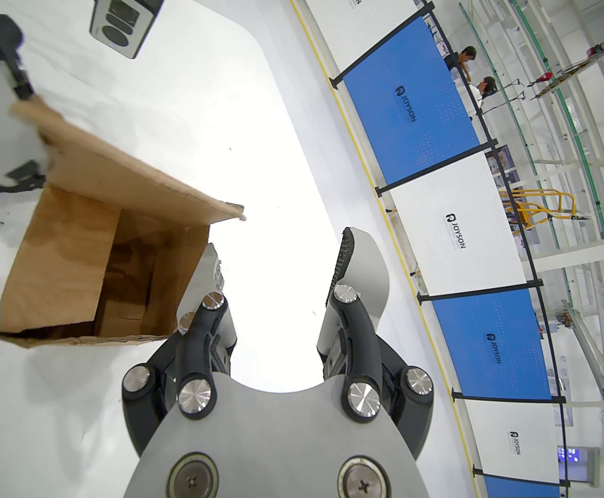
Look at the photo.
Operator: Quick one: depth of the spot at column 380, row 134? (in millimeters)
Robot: 2426 mm
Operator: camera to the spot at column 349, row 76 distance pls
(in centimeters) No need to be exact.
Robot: 239 cm
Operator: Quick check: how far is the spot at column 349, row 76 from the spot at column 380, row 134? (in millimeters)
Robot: 697 mm
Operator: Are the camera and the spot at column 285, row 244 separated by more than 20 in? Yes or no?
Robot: no
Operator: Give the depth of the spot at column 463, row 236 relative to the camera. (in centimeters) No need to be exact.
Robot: 228 cm
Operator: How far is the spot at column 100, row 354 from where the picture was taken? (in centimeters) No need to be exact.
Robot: 18 cm
